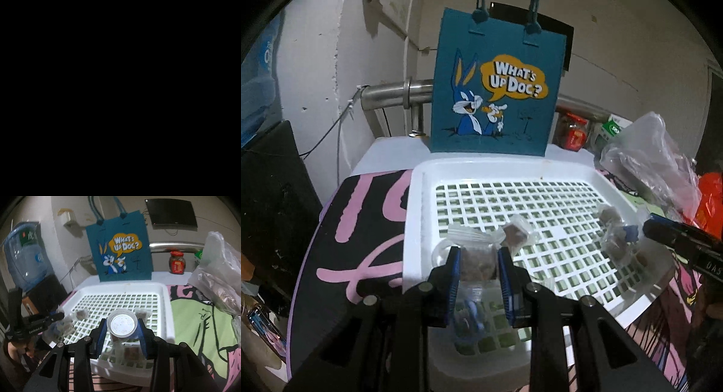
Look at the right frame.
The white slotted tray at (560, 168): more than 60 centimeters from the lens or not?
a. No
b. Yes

a. No

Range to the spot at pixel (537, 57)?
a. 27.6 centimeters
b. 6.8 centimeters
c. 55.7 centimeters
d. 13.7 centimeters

a. 27.6 centimeters

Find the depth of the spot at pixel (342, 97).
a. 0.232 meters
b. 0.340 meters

a. 0.232 meters

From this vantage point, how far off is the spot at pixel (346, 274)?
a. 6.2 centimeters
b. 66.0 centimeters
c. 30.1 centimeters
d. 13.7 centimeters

d. 13.7 centimeters

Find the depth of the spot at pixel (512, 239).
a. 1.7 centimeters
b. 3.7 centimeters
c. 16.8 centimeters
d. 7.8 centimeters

c. 16.8 centimeters

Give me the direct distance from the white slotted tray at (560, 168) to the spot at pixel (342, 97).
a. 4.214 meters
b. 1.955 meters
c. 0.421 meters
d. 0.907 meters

c. 0.421 meters

